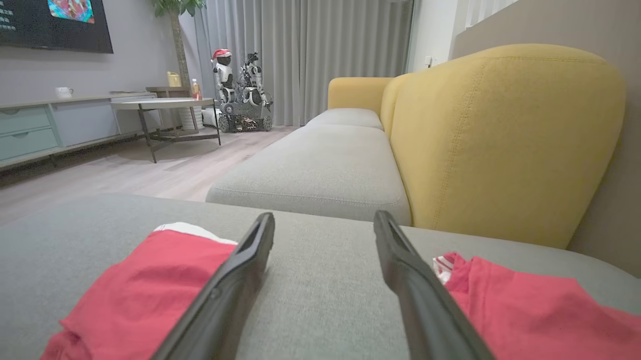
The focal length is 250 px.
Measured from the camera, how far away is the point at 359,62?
3.359 metres

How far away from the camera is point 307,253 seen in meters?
0.333

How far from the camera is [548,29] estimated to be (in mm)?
652

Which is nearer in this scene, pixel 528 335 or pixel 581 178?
pixel 528 335

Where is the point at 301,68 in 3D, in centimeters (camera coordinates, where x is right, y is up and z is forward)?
(-27.3, 189.0, 350.9)

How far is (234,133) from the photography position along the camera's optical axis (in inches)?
125.01

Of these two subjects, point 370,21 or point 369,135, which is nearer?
point 369,135

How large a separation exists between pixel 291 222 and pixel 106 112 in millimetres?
2583

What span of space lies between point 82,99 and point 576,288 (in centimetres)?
279.4

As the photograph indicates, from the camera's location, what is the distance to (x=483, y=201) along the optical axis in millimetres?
490

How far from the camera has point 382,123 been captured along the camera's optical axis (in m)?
2.023

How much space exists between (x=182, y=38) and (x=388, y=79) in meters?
2.737

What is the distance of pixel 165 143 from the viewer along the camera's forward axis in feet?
7.316

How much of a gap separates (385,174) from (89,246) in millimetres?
678

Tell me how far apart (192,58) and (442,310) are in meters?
4.383

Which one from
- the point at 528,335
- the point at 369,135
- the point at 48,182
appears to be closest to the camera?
the point at 528,335

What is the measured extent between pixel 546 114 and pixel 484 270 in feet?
1.154

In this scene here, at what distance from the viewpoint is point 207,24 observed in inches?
136.49

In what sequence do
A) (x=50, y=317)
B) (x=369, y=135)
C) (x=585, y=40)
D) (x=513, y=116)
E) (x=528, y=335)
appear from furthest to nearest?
(x=369, y=135) > (x=585, y=40) > (x=513, y=116) > (x=50, y=317) > (x=528, y=335)

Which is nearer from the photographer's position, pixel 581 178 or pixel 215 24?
pixel 581 178

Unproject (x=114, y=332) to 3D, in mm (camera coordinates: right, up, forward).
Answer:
(-162, -105, 188)

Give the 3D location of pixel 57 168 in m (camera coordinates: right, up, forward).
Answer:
(-2.050, 0.246, 1.832)

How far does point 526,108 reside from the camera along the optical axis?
411 mm
